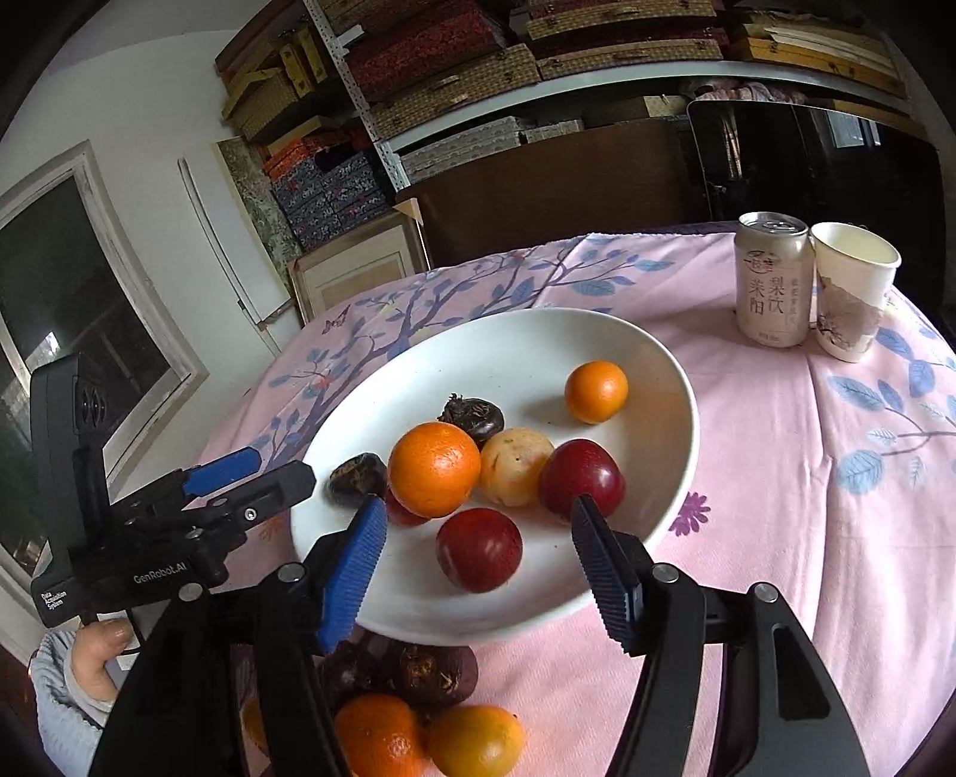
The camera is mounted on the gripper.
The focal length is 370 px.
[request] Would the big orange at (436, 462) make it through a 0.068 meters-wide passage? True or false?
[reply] True.
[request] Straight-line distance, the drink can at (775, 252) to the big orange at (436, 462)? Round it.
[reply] 0.24 meters.
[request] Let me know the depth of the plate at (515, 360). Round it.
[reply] 0.29 meters.
